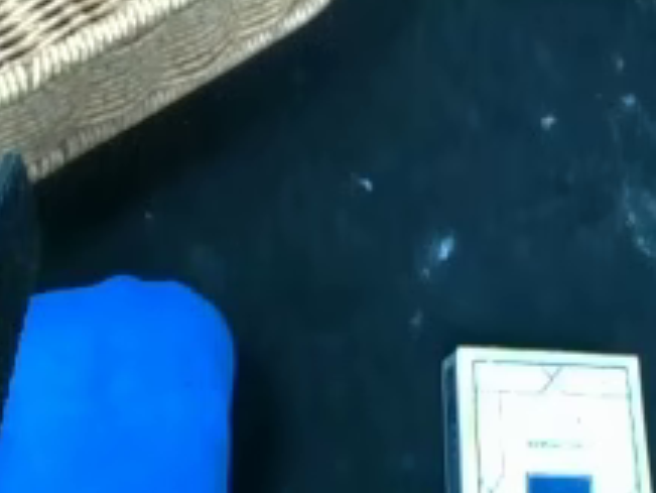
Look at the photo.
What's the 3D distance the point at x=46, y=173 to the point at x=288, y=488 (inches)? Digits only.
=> 5.0
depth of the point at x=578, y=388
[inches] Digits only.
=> 12.2
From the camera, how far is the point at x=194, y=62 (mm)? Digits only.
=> 320
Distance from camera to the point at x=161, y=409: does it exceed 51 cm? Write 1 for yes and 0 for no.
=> 0
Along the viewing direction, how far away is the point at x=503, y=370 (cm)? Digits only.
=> 30.6
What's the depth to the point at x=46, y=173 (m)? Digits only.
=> 0.320
